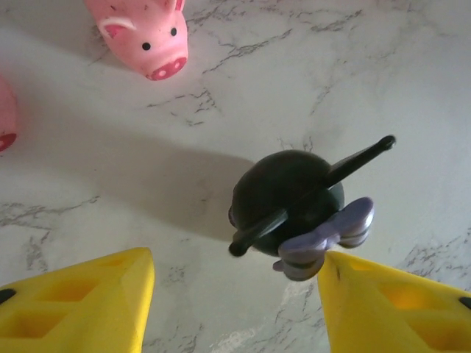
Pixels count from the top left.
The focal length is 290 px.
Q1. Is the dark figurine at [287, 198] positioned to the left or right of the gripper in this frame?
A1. Right

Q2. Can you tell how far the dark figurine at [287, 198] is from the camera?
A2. 8.0 cm

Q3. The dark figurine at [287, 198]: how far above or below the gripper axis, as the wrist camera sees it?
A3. Up 2.8 cm

